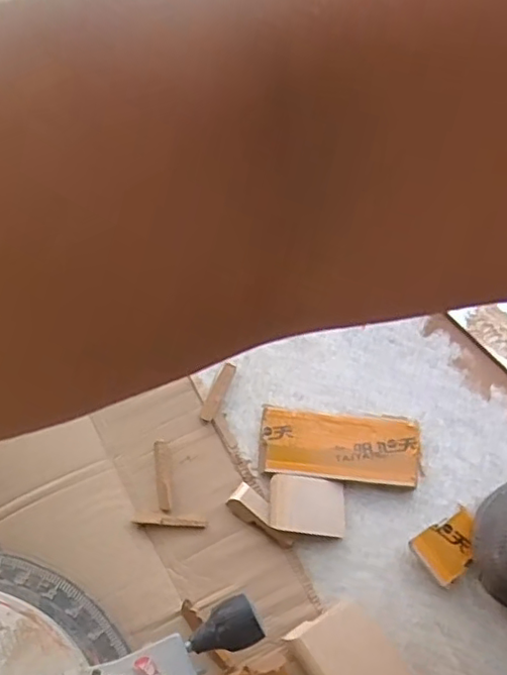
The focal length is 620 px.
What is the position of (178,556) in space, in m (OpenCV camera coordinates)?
(-0.069, 0.203, 0.523)

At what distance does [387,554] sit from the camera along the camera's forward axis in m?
0.546

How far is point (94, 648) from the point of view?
0.438 metres

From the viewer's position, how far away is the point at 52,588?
1.502 ft

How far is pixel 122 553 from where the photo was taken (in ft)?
1.694

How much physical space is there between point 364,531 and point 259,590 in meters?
0.112

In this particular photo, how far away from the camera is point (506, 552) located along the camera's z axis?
504 mm

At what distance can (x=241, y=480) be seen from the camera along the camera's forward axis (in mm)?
568

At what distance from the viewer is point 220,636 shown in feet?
1.383

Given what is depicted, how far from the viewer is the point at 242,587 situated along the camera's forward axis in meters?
0.517

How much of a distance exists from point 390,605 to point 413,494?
0.105 m

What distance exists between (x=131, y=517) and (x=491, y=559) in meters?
0.311

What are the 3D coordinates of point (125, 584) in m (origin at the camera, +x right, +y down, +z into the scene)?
(-0.113, 0.223, 0.503)

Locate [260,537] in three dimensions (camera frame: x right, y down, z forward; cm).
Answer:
(0.4, 18.9, 54.1)

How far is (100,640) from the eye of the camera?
0.442 metres
